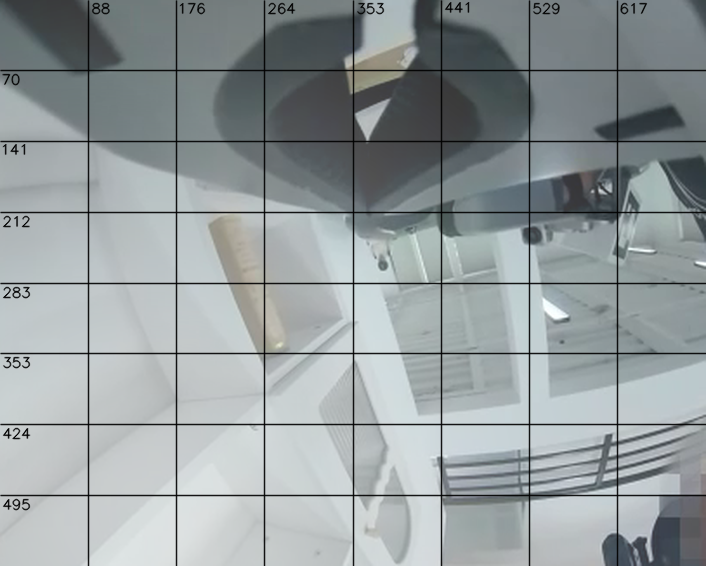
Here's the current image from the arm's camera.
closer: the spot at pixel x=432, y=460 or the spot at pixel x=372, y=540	the spot at pixel x=372, y=540
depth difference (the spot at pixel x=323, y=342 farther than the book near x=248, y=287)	0.065 m
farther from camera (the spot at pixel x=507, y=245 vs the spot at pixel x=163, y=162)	the spot at pixel x=507, y=245
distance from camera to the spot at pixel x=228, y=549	0.313 m
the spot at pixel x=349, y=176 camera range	0.102 m
